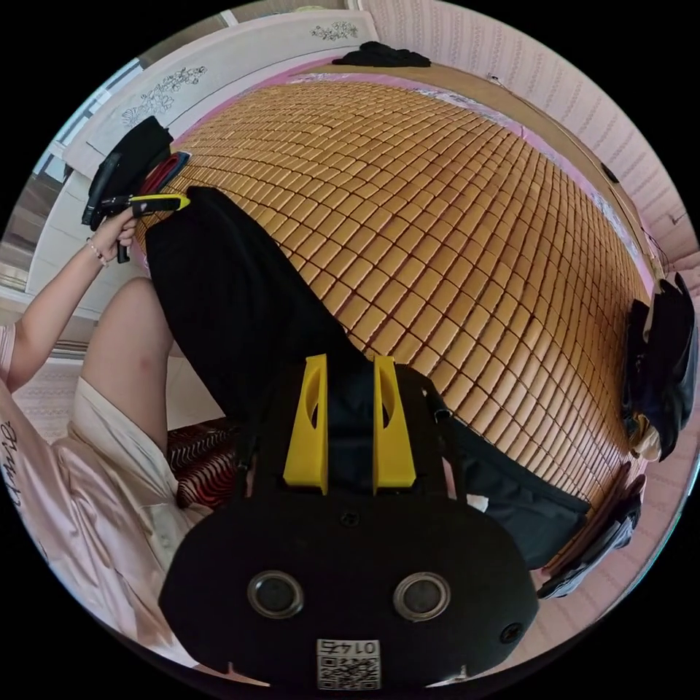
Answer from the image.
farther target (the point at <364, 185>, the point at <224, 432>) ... The point at <224, 432>.
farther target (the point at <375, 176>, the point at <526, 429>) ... The point at <375, 176>.
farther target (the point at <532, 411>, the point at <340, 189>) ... The point at <340, 189>.
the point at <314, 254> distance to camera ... 23.9cm.
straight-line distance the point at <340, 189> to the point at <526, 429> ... 42.5cm.
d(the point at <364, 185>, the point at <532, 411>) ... 39.7cm.
